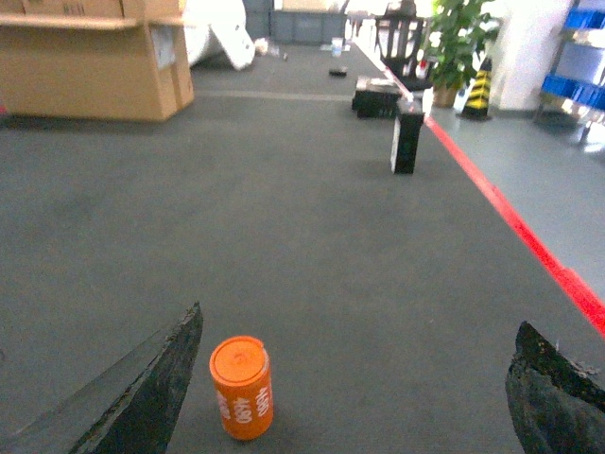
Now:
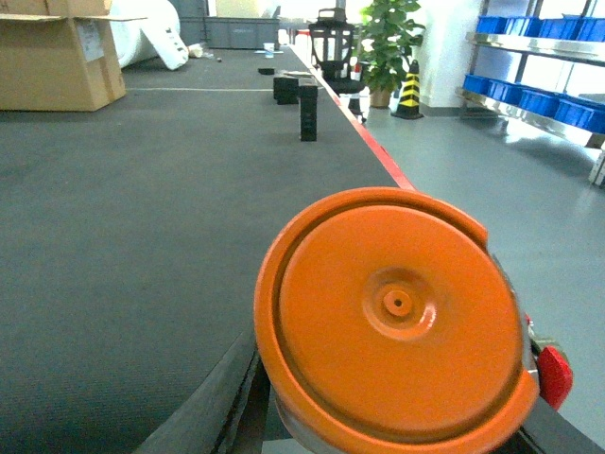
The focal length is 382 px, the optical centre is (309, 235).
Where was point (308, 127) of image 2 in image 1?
[405, 157]
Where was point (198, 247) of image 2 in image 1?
[299, 348]
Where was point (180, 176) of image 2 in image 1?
[261, 221]
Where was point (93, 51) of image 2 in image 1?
[165, 57]
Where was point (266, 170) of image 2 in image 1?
[361, 218]
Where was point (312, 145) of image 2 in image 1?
[409, 180]
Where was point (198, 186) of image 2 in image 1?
[284, 239]
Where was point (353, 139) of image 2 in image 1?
[455, 174]
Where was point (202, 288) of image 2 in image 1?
[313, 431]
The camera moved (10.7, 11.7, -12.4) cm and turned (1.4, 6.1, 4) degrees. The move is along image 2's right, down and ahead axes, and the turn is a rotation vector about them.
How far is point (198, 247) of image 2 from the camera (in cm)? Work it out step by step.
Same point in image 1: (299, 348)
Lens distortion: small
Without the rotation = (299, 348) rotated by (-1.4, -6.1, -4) degrees = (266, 361)
Disparity in y = 361 - 247 = 114 px
Pixels from centre = 361 - 235 = 126 px
Depth = (focal length × move down - pixels from centre × move ahead) / disparity = (382 × 11.7 - 126 × (-12.4)) / 114 = (4469.4 - (-1562.4)) / 114 = 6031.8 / 114 = 52.9 cm
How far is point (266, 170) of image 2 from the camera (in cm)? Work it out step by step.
Same point in image 1: (361, 218)
Lens distortion: small
Without the rotation = (361, 218) rotated by (-1.4, -6.1, -4) degrees = (319, 225)
Disparity in y = 225 - 170 = 55 px
Pixels from centre = 225 - 235 = -10 px
Depth = (focal length × move down - pixels from centre × move ahead) / disparity = (382 × 11.7 - (-10) × (-12.4)) / 55 = (4469.4 - 124) / 55 = 4345.4 / 55 = 79.0 cm
